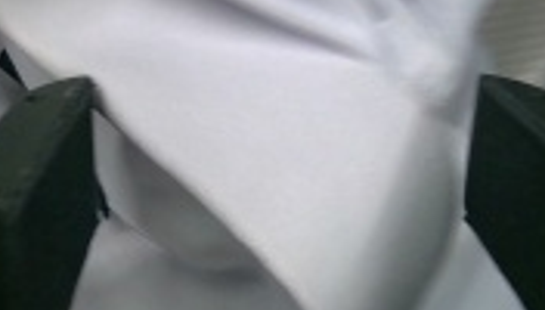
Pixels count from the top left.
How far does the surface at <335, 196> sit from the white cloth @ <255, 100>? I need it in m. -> Best guess: 0.018 m.
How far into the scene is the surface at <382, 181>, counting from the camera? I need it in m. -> It's about 0.097 m away.
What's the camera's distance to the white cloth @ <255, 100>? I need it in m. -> About 0.098 m.
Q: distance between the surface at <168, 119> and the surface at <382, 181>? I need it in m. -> Somewhere around 0.031 m.
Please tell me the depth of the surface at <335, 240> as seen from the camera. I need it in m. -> That's 0.093 m.
